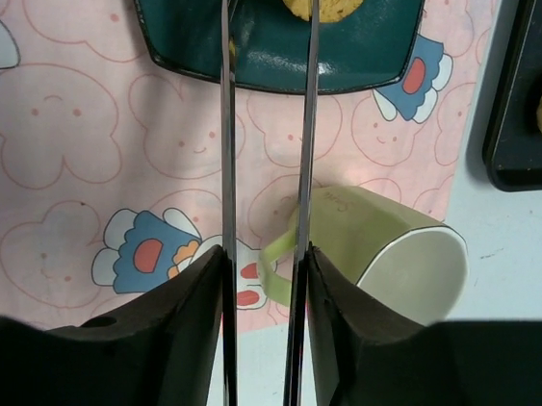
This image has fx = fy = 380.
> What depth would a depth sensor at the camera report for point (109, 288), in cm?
26.1 cm.
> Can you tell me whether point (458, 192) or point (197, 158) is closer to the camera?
Point (197, 158).
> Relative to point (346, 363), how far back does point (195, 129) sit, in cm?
18.6 cm.
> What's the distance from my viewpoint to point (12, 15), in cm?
19.6 cm.
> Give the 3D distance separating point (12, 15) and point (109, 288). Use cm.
16.8 cm.
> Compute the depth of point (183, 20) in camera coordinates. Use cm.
20.6 cm.
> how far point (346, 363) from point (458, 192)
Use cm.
33.5 cm.
